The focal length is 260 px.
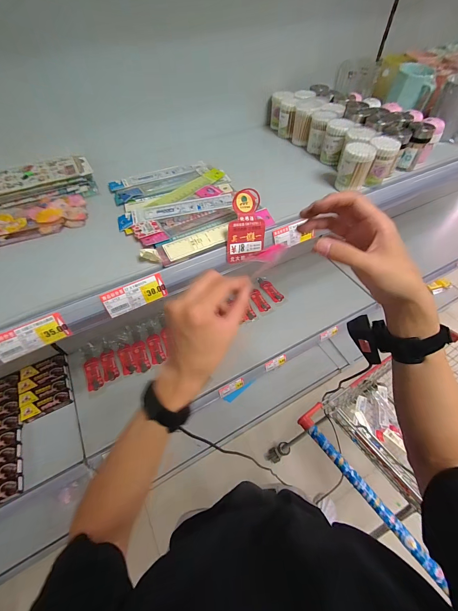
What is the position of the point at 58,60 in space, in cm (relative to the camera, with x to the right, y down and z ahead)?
(-38.3, -55.0, 59.3)

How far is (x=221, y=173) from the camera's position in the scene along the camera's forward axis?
0.546 meters

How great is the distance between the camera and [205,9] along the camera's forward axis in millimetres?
657

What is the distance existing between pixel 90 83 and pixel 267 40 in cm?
45.9

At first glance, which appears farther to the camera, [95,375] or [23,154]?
[95,375]

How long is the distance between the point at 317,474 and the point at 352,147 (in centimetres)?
138.9

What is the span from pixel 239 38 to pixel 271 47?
0.087m

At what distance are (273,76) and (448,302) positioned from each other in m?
2.000

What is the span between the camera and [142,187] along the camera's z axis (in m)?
0.514

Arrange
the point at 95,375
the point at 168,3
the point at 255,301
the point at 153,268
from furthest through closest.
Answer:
1. the point at 255,301
2. the point at 95,375
3. the point at 168,3
4. the point at 153,268

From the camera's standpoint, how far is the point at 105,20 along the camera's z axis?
2.023 ft

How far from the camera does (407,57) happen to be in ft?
2.514

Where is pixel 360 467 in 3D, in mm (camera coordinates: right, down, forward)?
(668, 821, 1337)

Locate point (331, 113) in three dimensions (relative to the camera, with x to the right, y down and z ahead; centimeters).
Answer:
(22.2, -41.4, 57.0)

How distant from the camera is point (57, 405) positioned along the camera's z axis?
2.765ft

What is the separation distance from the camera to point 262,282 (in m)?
1.168

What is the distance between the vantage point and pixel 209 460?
4.075 feet

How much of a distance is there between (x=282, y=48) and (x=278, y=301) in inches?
30.76

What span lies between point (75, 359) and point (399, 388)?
999mm

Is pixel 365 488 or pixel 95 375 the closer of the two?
pixel 365 488

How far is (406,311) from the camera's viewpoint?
30.2 cm

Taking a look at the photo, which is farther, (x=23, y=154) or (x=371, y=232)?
(x=23, y=154)

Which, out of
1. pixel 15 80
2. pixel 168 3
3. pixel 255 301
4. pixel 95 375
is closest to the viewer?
pixel 15 80
